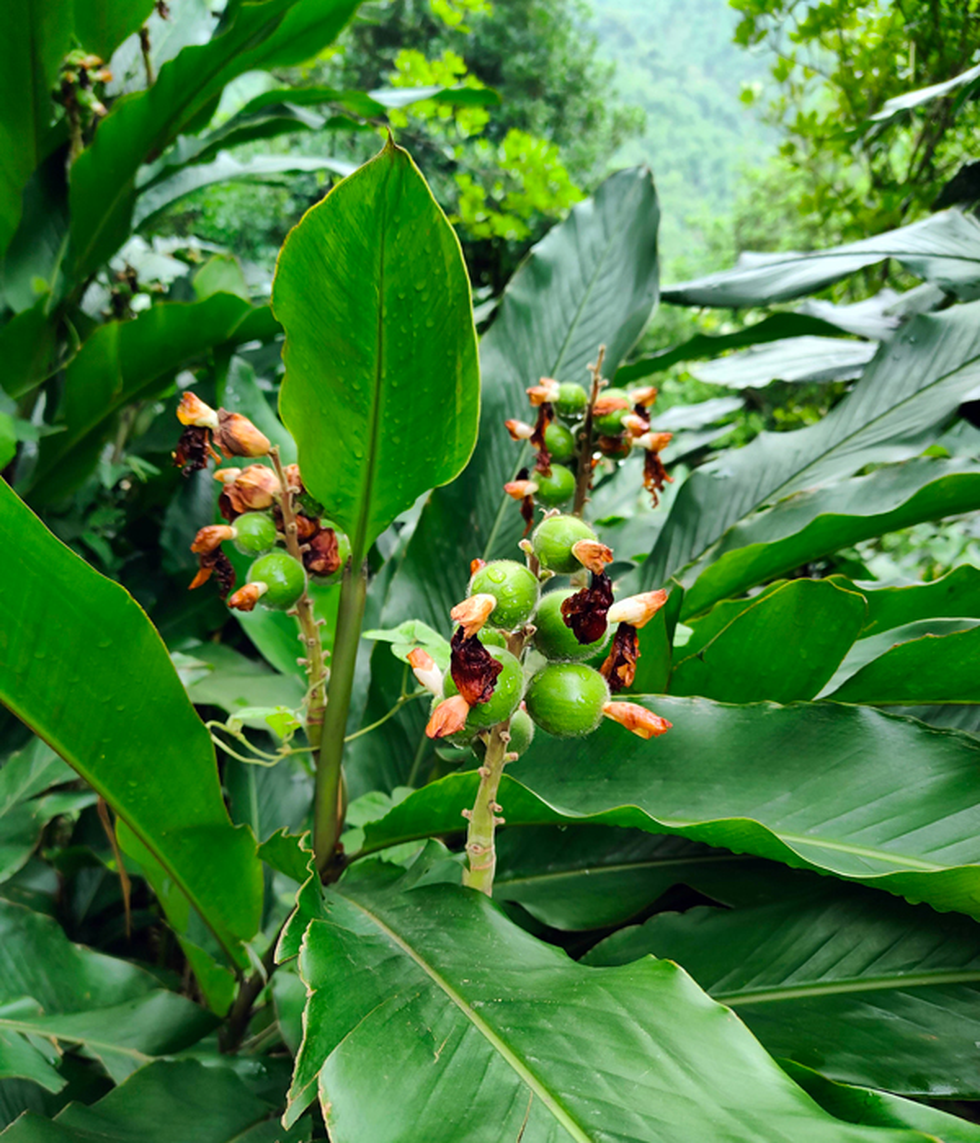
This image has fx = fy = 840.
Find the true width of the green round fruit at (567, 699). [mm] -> Probably around 20 mm.
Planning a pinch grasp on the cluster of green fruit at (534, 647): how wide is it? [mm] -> Best guess: 62 mm.
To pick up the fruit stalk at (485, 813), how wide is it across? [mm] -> Roughly 9 mm.
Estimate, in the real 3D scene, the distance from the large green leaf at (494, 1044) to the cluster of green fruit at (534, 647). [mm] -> About 95 mm apart.
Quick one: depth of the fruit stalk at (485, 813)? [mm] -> It's roughly 218 mm from the lens.
